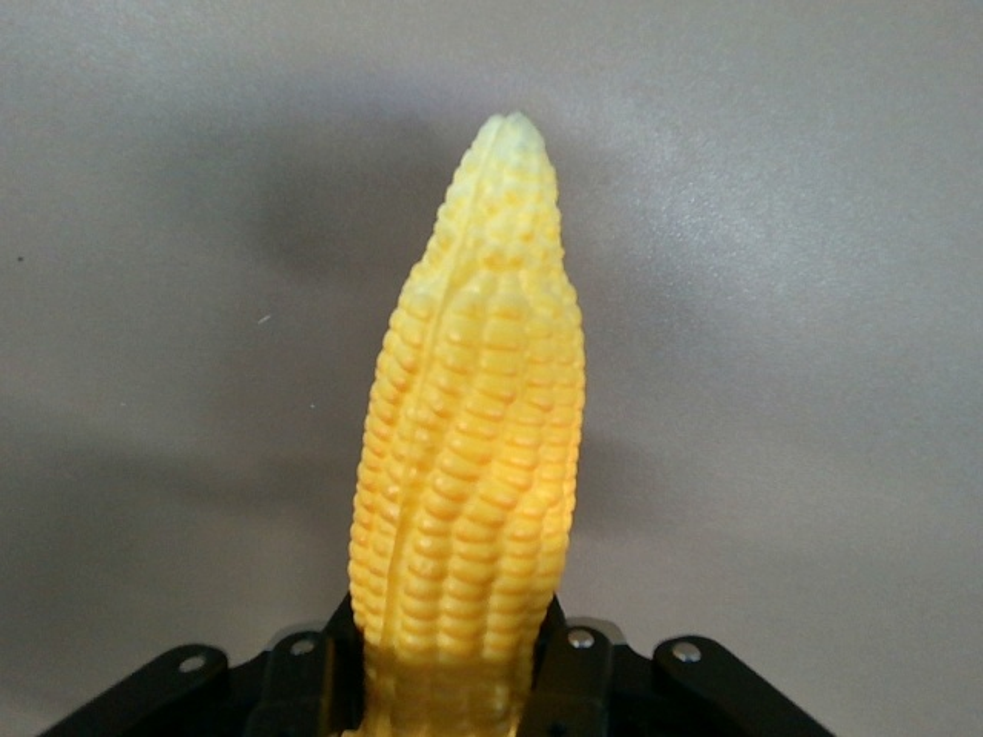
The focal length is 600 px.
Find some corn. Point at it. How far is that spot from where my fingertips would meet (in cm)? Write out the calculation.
Where the fingertips would meet: at (456, 587), depth ≈ 16.4 cm
Corn: at (476, 399), depth ≈ 10.3 cm
Forward = object depth - fingertip depth = 10.3 - 16.4 = -6.1 cm
Right of the fingertips ≈ 0.8 cm
Down from the fingertips ≈ -5.5 cm
Total distance = √(forward² + right² + down²) = √((-6.1)² + 0.8² + (-5.5)²) = 8.3 cm
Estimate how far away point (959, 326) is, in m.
0.168
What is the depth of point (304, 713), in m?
0.088
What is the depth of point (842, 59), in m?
0.153
